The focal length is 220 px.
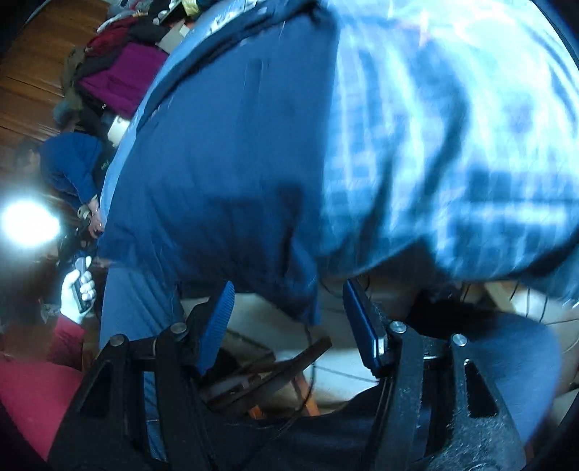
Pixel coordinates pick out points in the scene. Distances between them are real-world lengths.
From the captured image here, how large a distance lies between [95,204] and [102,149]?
14.90 inches

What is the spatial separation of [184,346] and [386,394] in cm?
7.1

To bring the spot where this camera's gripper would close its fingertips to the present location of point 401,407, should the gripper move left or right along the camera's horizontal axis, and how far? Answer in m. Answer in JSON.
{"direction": "right", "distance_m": 0.031}

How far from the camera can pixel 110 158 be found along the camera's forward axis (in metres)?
0.901

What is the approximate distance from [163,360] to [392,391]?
2.89 inches

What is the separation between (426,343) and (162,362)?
0.322 feet

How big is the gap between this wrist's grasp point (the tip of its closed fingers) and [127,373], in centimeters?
9.6

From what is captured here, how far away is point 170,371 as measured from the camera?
0.178ft

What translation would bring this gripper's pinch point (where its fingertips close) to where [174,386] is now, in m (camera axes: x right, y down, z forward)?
(-0.033, 0.009, -0.080)

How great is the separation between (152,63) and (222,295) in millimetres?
1628

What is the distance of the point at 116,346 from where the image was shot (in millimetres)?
61

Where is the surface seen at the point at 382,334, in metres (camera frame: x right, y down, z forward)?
(0.038, 0.039, 0.073)

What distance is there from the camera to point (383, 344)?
7.1 cm

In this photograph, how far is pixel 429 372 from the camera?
6.2cm

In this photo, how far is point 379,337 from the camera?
7.2cm

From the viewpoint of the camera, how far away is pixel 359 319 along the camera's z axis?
0.287 feet

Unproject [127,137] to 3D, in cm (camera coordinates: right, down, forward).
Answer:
(-54.1, -32.9, 58.4)

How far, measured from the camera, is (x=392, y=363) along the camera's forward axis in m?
0.063

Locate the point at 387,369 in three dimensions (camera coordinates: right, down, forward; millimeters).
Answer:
(38, 50, 65)

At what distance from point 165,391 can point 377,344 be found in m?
0.074

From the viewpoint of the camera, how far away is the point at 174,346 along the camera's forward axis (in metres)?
0.066
